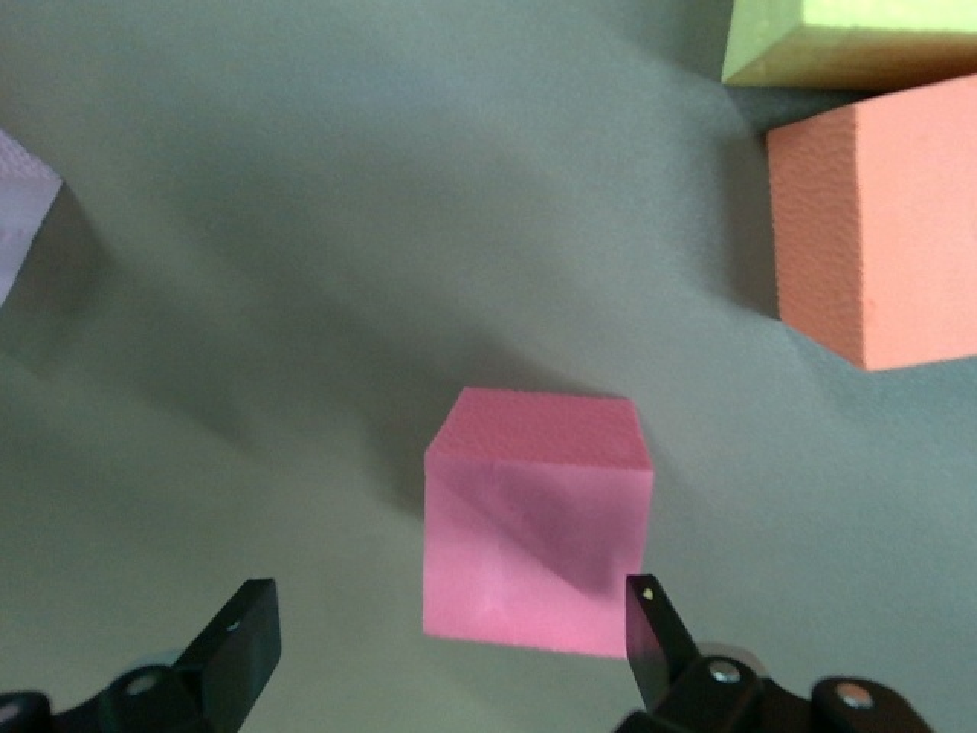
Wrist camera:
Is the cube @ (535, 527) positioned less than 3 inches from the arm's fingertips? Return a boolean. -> true
